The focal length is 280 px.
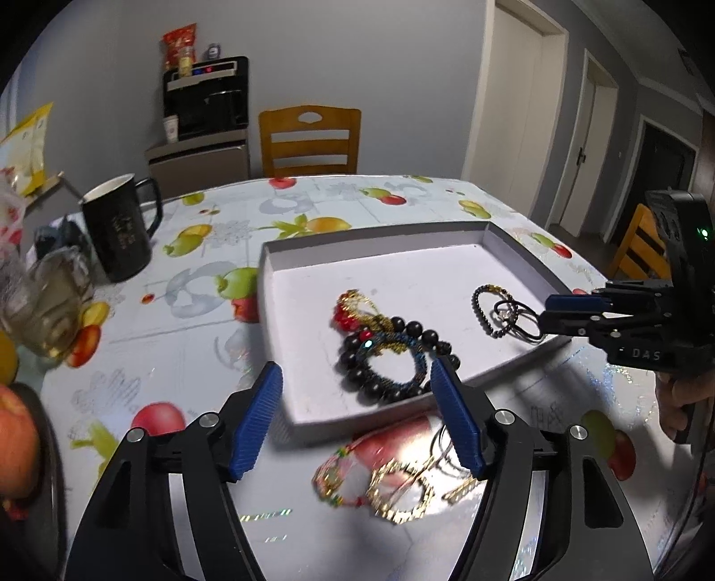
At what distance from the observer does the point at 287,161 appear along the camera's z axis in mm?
1045

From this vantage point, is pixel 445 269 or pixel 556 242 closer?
pixel 445 269

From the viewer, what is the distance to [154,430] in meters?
0.137

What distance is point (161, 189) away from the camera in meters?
0.770

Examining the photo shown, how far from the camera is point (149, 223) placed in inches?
14.32

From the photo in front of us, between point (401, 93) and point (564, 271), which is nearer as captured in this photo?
point (564, 271)

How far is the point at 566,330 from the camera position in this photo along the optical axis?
154 millimetres

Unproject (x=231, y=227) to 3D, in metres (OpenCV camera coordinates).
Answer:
(-0.181, -0.097, 0.354)

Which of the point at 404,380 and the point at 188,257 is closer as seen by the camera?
the point at 404,380

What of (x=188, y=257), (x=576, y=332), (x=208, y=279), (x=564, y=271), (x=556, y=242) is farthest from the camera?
(x=556, y=242)

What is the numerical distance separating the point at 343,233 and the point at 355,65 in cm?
124.7

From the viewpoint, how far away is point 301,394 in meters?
0.177

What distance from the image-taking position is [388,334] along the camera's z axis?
21.2cm

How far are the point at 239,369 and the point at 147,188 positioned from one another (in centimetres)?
133.7

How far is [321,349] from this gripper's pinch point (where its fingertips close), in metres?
0.083

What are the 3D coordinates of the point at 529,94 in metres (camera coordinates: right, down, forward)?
(1.303, -1.530, 1.361)

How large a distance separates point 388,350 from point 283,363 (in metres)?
0.082

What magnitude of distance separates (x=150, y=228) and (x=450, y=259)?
39.7 cm

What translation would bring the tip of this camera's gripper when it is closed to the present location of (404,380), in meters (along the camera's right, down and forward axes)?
(0.033, 0.027, 0.061)

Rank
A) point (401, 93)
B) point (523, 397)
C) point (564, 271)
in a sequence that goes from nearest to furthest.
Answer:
1. point (523, 397)
2. point (564, 271)
3. point (401, 93)

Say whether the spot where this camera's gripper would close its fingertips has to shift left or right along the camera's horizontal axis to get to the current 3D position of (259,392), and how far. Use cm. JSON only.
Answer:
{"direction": "left", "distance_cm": 3.7}

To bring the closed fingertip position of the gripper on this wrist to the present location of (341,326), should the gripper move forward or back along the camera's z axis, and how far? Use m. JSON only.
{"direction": "forward", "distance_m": 0.092}

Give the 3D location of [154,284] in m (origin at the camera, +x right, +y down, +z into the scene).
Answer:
(-0.232, -0.012, 0.251)

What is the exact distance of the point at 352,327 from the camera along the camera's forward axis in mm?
214

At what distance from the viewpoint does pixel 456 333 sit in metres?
0.231

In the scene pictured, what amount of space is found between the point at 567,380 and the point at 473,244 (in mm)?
221

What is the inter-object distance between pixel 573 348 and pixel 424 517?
0.228 meters
